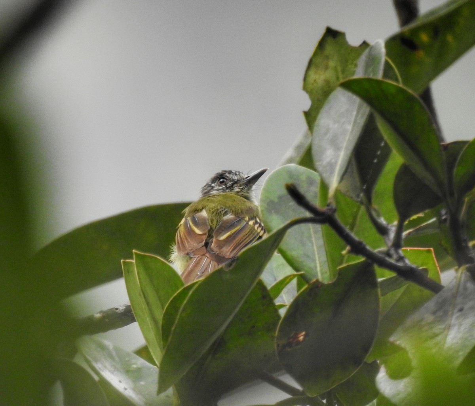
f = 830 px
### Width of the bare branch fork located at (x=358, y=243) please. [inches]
The estimated width of the bare branch fork located at (x=358, y=243) is 0.3 inches.

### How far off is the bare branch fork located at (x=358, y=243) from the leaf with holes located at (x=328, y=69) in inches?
distance from the leaf with holes located at (x=328, y=69) to the bare branch fork located at (x=358, y=243) is roughly 5.9 inches

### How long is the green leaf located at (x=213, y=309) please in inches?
At its longest, the green leaf located at (x=213, y=309) measures roughly 4.7 inches.

